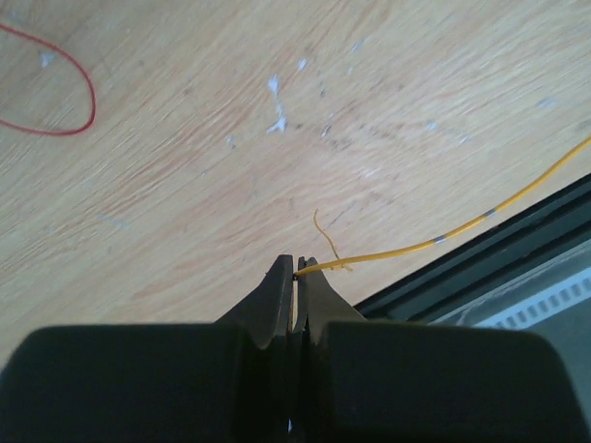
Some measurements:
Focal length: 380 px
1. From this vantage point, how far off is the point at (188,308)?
Maybe 361 mm.
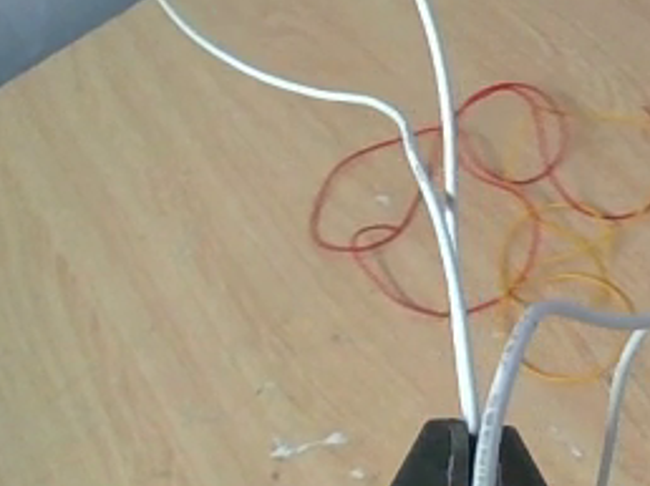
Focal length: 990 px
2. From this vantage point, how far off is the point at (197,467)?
Maybe 528 mm.
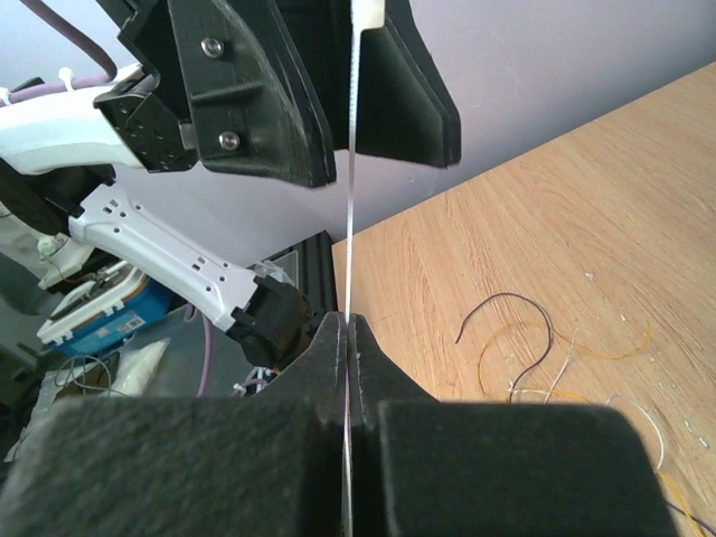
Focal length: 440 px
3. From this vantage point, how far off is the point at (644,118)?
Maybe 635 mm.
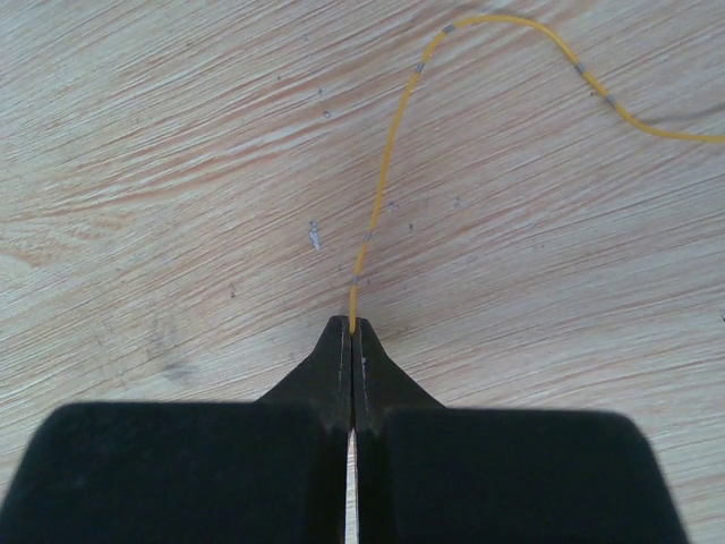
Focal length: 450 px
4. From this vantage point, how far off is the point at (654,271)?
Maybe 140 mm.
